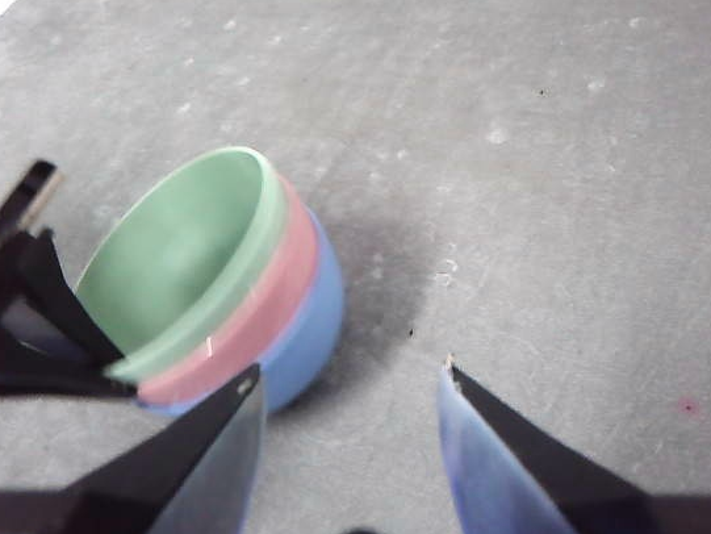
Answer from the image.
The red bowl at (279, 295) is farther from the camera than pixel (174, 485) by 20.9 cm.
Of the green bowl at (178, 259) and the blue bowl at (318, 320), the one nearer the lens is the blue bowl.
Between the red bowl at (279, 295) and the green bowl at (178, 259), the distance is 12.2 cm.
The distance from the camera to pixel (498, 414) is 10.4 cm.
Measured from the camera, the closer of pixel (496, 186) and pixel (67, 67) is pixel (496, 186).
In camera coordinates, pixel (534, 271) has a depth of 38.7 cm.
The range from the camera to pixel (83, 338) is 28.4 cm.
